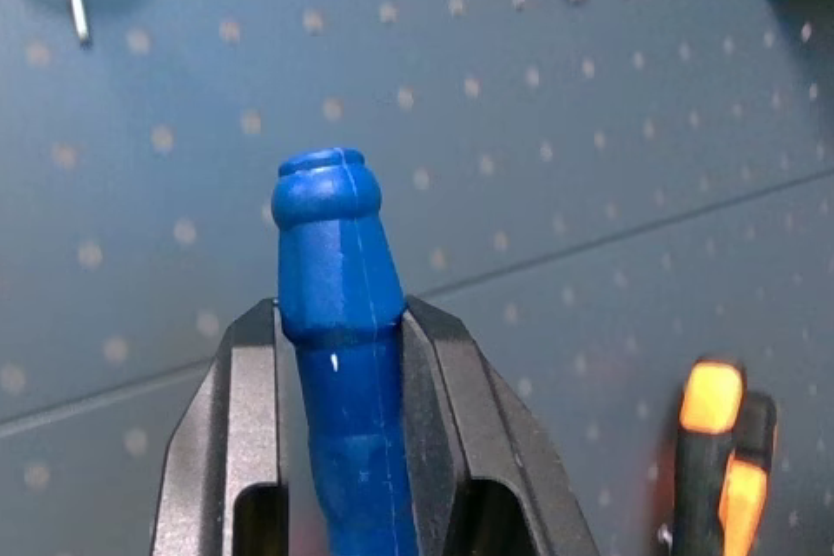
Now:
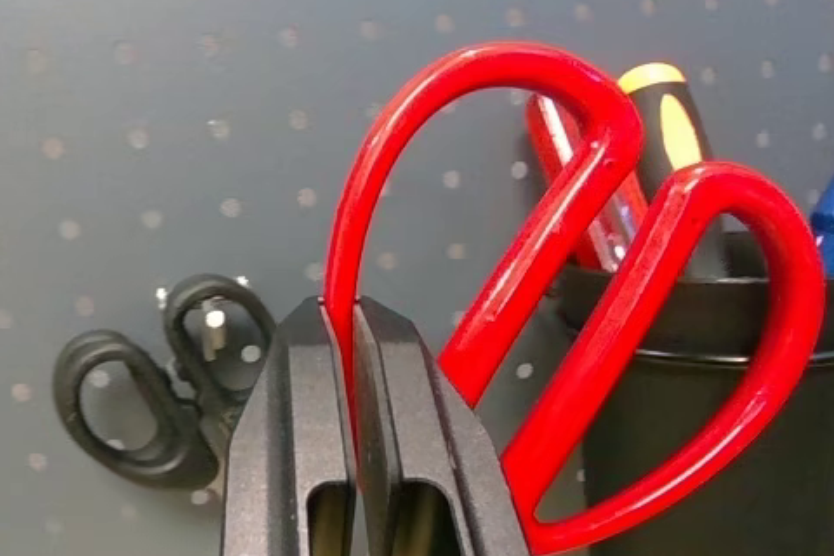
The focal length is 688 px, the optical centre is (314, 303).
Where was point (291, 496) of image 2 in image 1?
moved
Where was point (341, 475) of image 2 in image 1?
moved
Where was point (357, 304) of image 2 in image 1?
moved
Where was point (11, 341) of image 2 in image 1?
out of view
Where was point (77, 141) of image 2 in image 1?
out of view
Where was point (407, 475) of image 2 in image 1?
moved
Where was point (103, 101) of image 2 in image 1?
out of view
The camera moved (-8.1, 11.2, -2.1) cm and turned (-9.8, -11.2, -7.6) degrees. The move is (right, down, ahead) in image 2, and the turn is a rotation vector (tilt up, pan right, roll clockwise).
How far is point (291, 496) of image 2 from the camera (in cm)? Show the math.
In image 1: it moved, so can't triangulate
Estimated depth ≈ 12.3 cm
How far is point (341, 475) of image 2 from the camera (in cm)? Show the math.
In image 1: it moved, so can't triangulate
Estimated depth ≈ 12.6 cm
